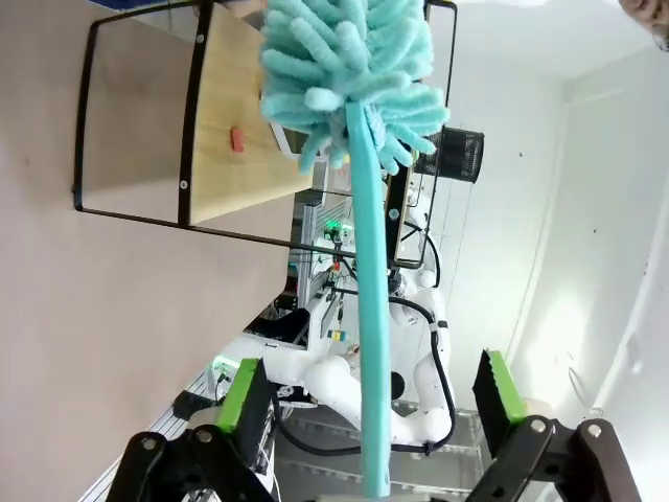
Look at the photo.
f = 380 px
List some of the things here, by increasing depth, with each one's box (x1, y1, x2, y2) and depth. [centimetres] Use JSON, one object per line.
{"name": "red block", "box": [230, 127, 245, 153], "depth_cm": 36.7}
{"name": "black mesh basket", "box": [414, 128, 484, 183], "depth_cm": 53.8}

